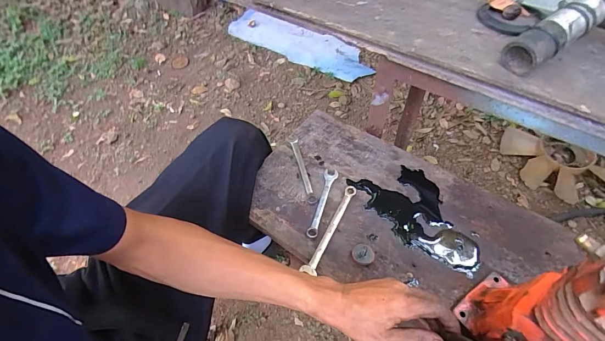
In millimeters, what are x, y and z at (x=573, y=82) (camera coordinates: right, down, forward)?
(367, -119, 420)

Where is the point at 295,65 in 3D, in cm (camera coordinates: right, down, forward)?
(-3.3, -51.0, 150.3)

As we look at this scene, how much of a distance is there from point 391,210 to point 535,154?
90.6 cm

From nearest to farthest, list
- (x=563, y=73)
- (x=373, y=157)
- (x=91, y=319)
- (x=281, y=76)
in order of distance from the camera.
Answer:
(x=91, y=319), (x=563, y=73), (x=373, y=157), (x=281, y=76)

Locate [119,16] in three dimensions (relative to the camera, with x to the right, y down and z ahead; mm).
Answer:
(-934, -788, 1585)

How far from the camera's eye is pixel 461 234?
503 mm

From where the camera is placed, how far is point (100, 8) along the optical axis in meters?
1.61

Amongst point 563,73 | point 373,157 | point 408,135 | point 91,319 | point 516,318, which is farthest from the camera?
point 408,135

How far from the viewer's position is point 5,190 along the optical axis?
22.9 cm

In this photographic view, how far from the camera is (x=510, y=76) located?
430 millimetres

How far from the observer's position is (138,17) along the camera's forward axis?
5.266 feet

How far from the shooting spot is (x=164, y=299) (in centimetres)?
44.7

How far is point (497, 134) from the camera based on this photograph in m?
1.21

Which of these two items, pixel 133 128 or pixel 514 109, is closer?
pixel 514 109

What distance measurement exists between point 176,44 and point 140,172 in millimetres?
737

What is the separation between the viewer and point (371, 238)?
50.2 cm

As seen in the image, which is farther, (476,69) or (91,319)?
(476,69)

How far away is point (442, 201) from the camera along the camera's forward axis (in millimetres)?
538

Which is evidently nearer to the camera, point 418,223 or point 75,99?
point 418,223

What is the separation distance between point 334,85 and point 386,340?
49.12 inches

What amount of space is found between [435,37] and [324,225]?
0.35 metres

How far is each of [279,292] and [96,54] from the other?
5.303 ft

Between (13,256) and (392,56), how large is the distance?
0.52m
